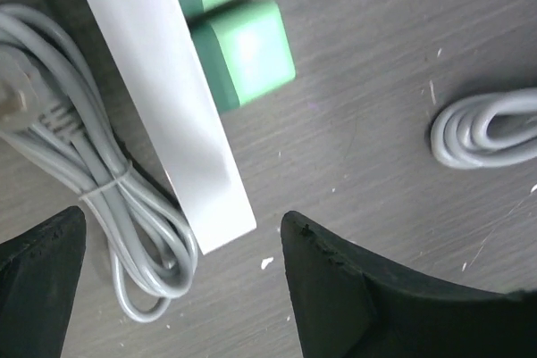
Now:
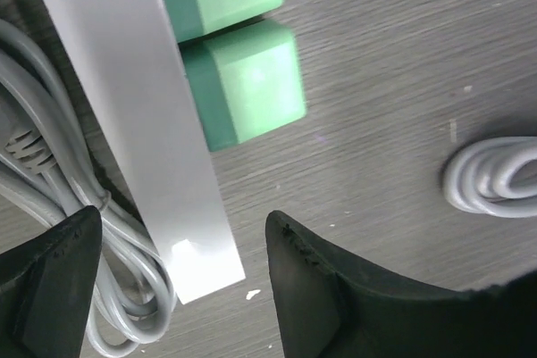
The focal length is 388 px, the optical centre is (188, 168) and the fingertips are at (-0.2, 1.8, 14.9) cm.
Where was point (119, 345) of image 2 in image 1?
[148, 311]
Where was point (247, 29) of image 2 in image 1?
[240, 8]
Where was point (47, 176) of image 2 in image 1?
[78, 144]
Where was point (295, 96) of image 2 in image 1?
[285, 63]
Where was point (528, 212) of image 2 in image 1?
[512, 158]
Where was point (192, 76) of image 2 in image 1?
[198, 50]
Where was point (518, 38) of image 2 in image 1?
[478, 4]
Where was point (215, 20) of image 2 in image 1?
out of view
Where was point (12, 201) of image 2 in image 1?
[48, 171]
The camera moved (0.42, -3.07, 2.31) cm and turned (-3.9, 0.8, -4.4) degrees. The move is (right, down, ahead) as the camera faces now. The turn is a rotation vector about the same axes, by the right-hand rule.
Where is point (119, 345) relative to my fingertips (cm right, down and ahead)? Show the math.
In image 1: (148, 311)
Lens distortion: small
Corrected for the turn = (148, 311) rotated by (3.9, -0.8, 4.4) degrees = (134, 278)
Disparity in y = 278 - 345 = -67 px
Pixels from centre = 278 - 168 = 110 px
Depth = (focal length * move down - pixels from centre * move ahead) / disparity = (388 * (-3.07) - 110 * 2.31) / (-67) = (-1191.16 - 254.1) / (-67) = -1445.26 / (-67) = 21.6 cm
Right of the camera = (x - centre x) * depth / focal length = (119 - 188) * 21.6 / 388 = -3.8 cm
Down from the camera = (y - centre y) * depth / focal length = (345 - 168) * 21.6 / 388 = 9.9 cm
From the fingertips = (right, down, depth) - fingertips = (-3.8, 9.9, 21.6) - (-0.2, 1.8, 14.9) = (-3.6, 8.1, 6.7) cm
Between the fingers? no
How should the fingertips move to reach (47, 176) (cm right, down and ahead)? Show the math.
In image 1: (78, 144)
Lens distortion: small
Corrected for the turn = (78, 144) rotated by (3.9, -0.8, 4.4) degrees = (75, 109)
Disparity in y = 109 - 176 = -67 px
Pixels from centre = 109 - 168 = -59 px
Depth = (focal length * move down - pixels from centre * move ahead) / disparity = (388 * (-3.07) - (-59) * 2.31) / (-67) = (-1191.16 - (-136.29)) / (-67) = -1054.87 / (-67) = 15.7 cm
Right of the camera = (x - centre x) * depth / focal length = (47 - 188) * 15.7 / 388 = -5.7 cm
Down from the camera = (y - centre y) * depth / focal length = (176 - 168) * 15.7 / 388 = 0.3 cm
From the fingertips = (right, down, depth) - fingertips = (-5.7, 0.3, 15.7) - (-0.2, 1.8, 14.9) = (-5.5, -1.5, 0.8) cm
Between the fingers? no
